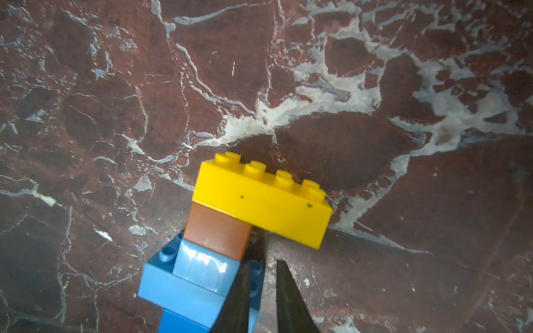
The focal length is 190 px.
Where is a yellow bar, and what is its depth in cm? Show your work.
Location: (287, 207)
Opposite edges: (199, 171), (328, 220)
Size in the image = sqrt((328 - 199)**2 + (220 - 171)**2) = 138 px
Physical size ~ 6.5 cm
Depth = focal length * physical size / size in the image = 190 * 6.5 / 138 = 8.9 cm
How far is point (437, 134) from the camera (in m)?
0.104
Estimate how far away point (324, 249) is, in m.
0.118
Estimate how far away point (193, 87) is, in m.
0.118
